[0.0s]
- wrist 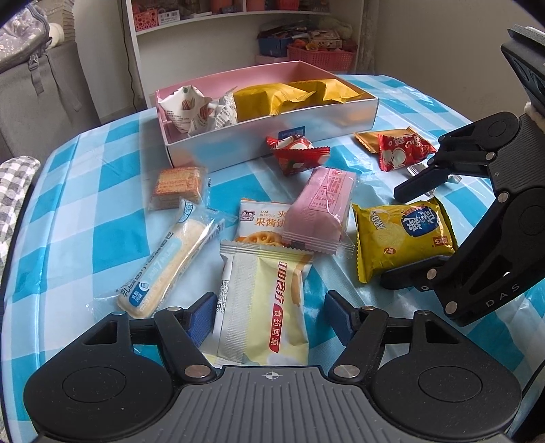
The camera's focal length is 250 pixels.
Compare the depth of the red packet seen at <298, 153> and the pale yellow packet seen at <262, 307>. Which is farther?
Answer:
The farther one is the red packet.
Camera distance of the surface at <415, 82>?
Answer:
Around 86.2 cm.
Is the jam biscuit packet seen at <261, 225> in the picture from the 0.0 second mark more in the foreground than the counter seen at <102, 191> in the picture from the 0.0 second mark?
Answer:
Yes
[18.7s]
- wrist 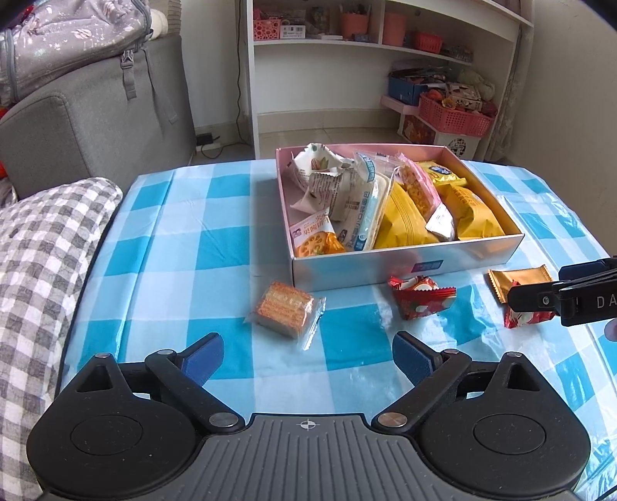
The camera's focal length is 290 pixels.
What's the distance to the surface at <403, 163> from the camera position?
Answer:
Around 31.2 cm.
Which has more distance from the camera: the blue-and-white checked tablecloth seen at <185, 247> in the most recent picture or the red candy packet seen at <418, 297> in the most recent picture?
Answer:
The blue-and-white checked tablecloth is the farther one.
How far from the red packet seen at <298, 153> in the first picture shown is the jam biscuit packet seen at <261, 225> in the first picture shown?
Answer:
I'd say 7.2 cm.
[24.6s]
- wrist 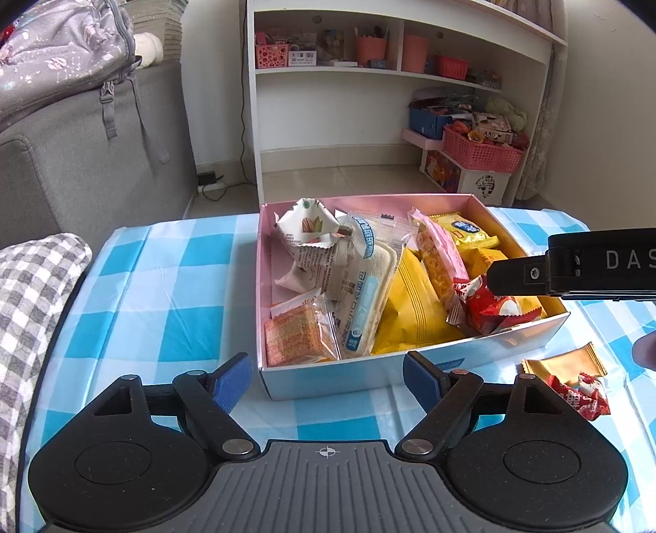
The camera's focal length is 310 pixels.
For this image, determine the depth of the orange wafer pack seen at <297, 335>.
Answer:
Close to 19.6 cm.
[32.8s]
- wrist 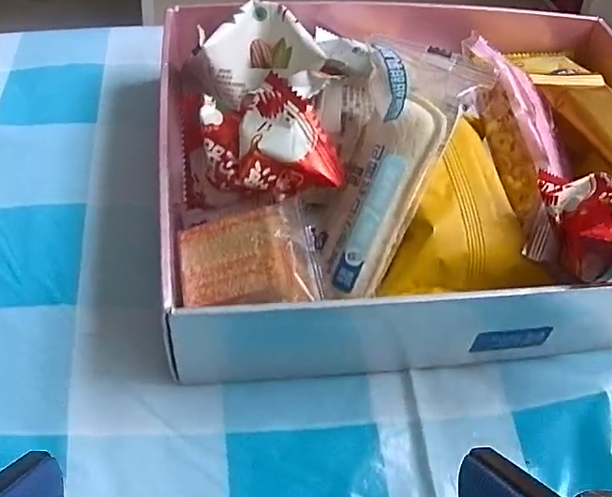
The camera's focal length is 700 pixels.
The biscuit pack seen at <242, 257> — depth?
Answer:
It's about 24.2 cm away.
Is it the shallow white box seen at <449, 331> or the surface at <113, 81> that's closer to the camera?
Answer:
The shallow white box seen at <449, 331> is in front.
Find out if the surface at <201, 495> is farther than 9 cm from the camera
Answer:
Yes
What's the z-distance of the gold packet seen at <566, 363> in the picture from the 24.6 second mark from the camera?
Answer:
Depth: 20.7 cm.
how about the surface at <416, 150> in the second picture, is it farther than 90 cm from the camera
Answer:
No
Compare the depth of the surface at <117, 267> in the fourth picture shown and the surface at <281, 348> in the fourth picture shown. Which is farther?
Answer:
Probably the surface at <117, 267> in the fourth picture shown.
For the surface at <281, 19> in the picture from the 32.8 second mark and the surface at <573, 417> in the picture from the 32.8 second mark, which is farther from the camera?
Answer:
The surface at <281, 19> in the picture from the 32.8 second mark is farther.
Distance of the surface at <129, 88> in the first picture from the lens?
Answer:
Approximately 90.0 cm.
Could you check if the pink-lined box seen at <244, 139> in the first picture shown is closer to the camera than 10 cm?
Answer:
No
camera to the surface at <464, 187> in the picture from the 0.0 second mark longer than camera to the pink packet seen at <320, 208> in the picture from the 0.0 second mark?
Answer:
Yes
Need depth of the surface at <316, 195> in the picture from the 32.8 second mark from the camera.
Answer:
That's 26.4 cm.
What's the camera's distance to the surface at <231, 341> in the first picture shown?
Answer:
Roughly 12.8 cm from the viewpoint.
